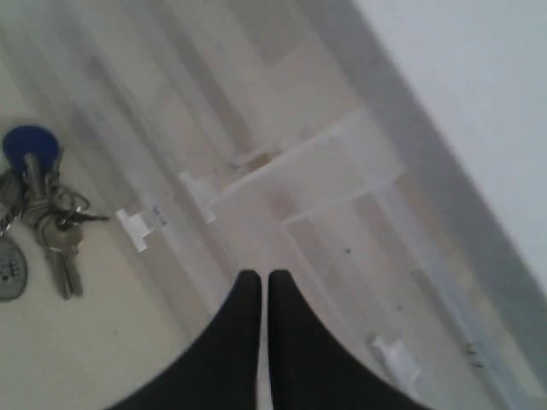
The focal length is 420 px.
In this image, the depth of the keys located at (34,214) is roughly 10.0 in.
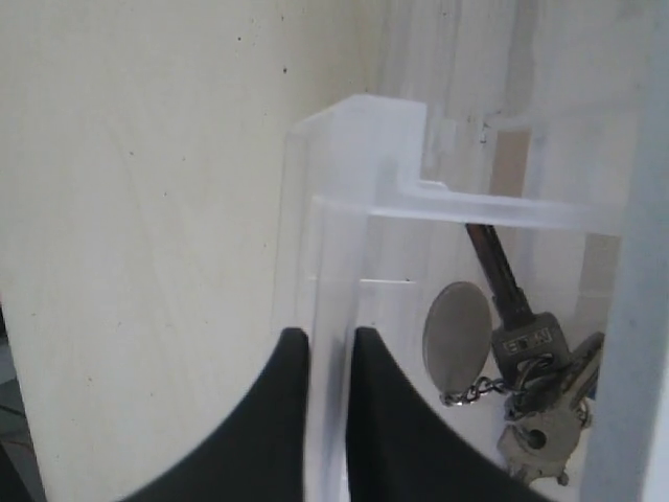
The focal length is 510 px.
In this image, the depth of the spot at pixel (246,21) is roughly 12.3 in.
